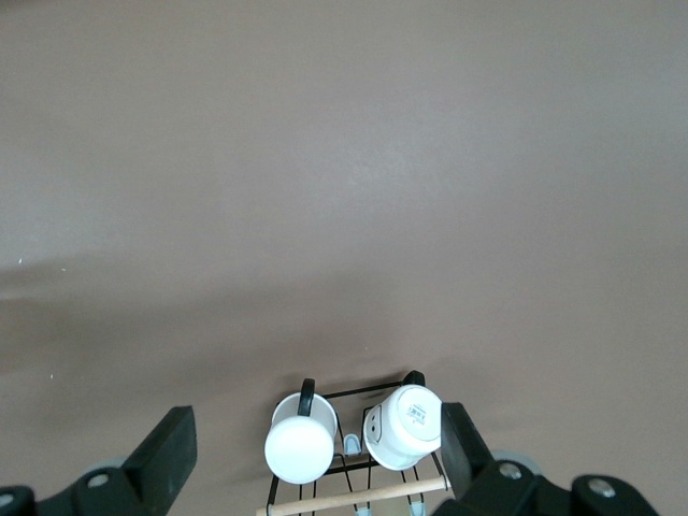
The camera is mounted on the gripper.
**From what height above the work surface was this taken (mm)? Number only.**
633

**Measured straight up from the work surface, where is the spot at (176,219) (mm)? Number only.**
0

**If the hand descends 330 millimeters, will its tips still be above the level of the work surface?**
yes

